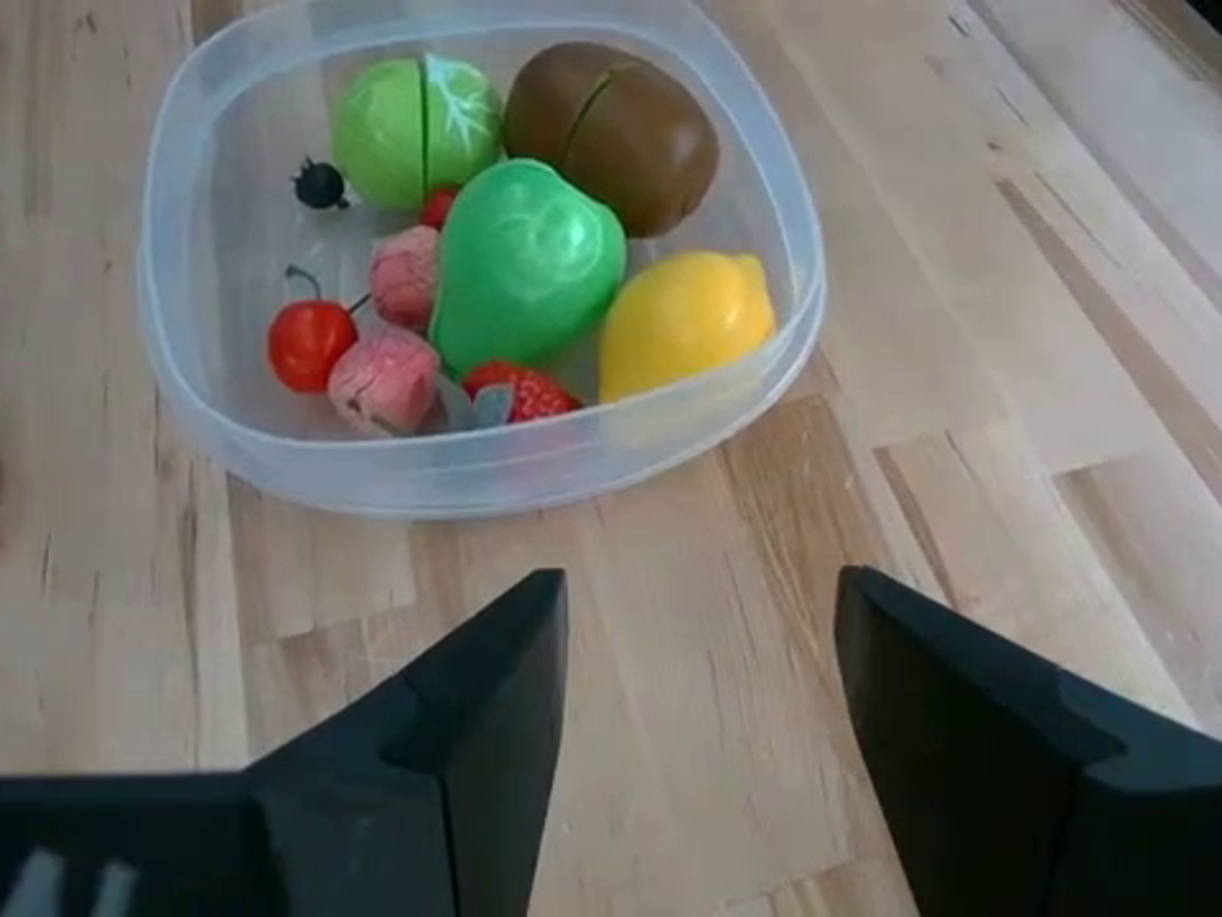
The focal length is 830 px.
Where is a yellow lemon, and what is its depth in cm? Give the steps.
Position in the image: (688, 317)
Endpoints: (603, 342), (764, 288)
Size in the image = √((764 - 603)² + (342 - 288)²) = 170 px
Physical size ≈ 4.5 cm
Depth = focal length · physical size / size in the image = 830 · 4.5 / 170 = 22.0 cm
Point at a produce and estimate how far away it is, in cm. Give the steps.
Position in the image: (530, 250)
Endpoints: (451, 365), (577, 192)
Size in the image = √((577 - 451)² + (365 - 192)²) = 214 px
Physical size ≈ 5.7 cm
Depth = focal length · physical size / size in the image = 830 · 5.7 / 214 = 22.1 cm
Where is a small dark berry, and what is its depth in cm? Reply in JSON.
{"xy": [322, 189], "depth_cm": 26.4}
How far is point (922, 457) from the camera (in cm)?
23.9
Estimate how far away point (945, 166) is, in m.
0.301
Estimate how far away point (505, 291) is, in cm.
21.2
